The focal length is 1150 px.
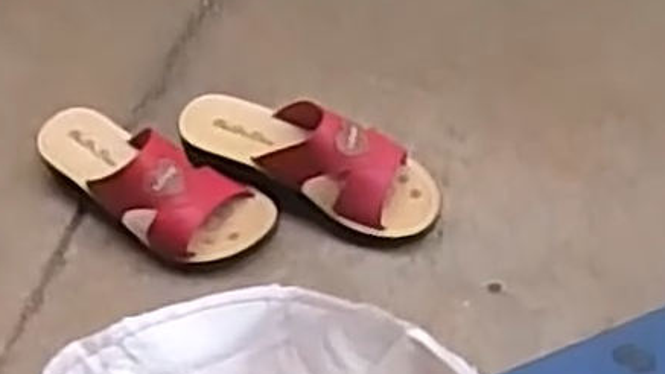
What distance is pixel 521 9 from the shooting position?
1.049 m

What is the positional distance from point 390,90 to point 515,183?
14.9cm

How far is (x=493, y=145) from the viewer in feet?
3.181

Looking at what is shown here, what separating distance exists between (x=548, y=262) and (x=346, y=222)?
0.540ft

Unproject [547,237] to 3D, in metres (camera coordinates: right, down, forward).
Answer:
(0.173, 0.041, 0.922)

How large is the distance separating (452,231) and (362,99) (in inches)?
6.32

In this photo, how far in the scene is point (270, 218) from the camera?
3.055 ft

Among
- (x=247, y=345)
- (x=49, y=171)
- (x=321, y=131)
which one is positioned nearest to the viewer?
(x=247, y=345)

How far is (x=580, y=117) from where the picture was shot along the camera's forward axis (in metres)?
0.980

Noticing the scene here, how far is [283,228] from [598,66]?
12.60 inches

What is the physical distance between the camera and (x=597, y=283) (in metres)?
0.897

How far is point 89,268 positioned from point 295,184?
18.3cm

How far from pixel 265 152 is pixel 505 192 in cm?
20.1

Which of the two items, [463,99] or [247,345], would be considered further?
[463,99]

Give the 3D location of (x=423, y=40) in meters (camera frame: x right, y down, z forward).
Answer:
(0.084, -0.135, 1.050)

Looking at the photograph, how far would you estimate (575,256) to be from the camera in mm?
910

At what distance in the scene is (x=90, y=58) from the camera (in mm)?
1075

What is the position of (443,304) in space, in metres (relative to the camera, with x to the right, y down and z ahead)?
(0.087, 0.092, 0.892)

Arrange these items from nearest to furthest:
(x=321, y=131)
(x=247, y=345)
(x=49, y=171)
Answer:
(x=247, y=345) → (x=321, y=131) → (x=49, y=171)

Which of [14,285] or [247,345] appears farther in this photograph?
[14,285]

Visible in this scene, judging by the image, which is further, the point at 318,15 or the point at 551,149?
the point at 318,15

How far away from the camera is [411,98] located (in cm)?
101.2

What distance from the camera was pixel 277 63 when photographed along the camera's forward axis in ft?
3.460
